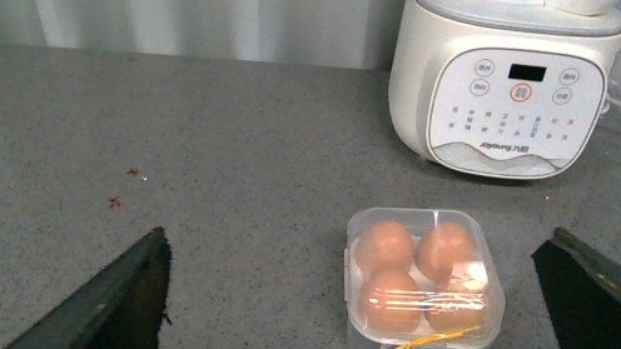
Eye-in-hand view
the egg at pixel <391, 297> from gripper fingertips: 22.5 cm
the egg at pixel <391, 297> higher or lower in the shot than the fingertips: lower
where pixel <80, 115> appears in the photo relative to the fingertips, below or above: above
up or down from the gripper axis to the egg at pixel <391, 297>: down
